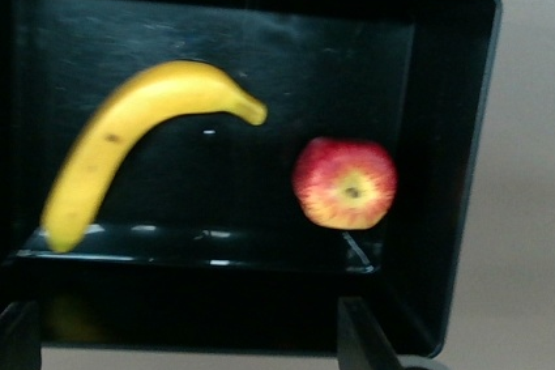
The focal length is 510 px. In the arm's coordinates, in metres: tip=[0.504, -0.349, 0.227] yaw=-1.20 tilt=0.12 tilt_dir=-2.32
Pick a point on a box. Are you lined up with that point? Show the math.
Box: at (453, 192)
Spot straight below the gripper: (193, 139)
Offset right in the image ≈ 0.167 m
Offset up in the image ≈ -0.021 m
Image right, in the arm's axes = (cos(yaw), sin(yaw)) = (cos(-1.20), sin(-1.20)) = (0.362, -0.932)
Image up, in the arm's axes = (-sin(yaw), cos(yaw)) = (0.932, 0.362)
Move = offset right × image right + offset up × image up = 0.167 × (0.362, -0.932) + (-0.021) × (0.932, 0.362) = (0.041, -0.163) m
Goal = tip + move = (0.504, -0.349) + (0.041, -0.163) = (0.545, -0.512) m
Distance to move = √(0.041² + (-0.163)²) = 0.168 m
Lined up (within 0.02 m)? 0.168 ≥ 0.02, so no
